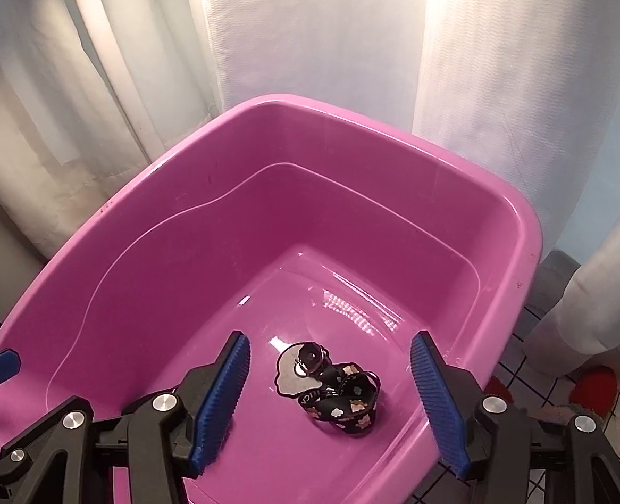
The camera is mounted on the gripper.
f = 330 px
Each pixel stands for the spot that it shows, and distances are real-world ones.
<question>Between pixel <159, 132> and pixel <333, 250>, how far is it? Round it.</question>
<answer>Approximately 32 cm.</answer>
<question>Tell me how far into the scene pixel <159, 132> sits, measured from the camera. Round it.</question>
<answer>Approximately 43 cm.</answer>
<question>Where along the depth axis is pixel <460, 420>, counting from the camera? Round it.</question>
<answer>Approximately 7 cm.</answer>
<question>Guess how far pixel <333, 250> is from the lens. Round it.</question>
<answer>Approximately 35 cm.</answer>
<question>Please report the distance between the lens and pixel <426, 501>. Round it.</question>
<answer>Approximately 22 cm.</answer>
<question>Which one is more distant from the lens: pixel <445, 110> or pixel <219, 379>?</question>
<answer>Pixel <445, 110>.</answer>
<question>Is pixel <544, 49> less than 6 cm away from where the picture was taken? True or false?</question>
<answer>False.</answer>
